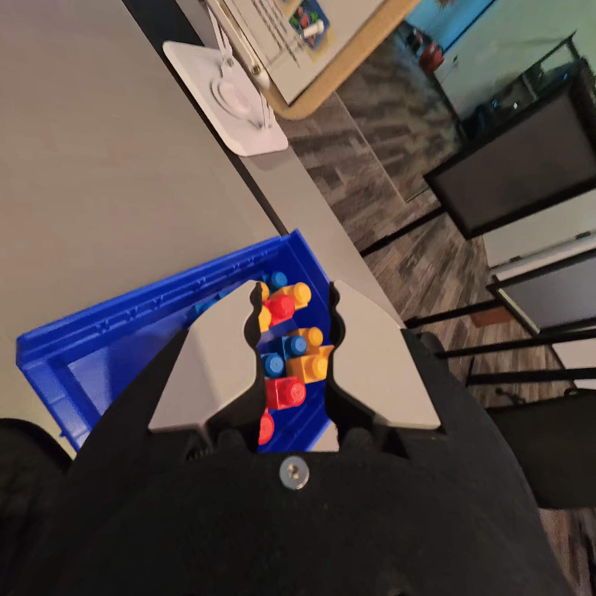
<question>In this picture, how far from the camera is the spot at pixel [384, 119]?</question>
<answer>117.5 in.</answer>
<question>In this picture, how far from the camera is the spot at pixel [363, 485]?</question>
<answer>1.9 in.</answer>
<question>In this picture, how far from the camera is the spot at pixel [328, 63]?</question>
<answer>12.3 in.</answer>
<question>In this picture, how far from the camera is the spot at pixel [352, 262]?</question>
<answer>21.9 in.</answer>
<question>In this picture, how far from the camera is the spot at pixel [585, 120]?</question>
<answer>20.0 in.</answer>
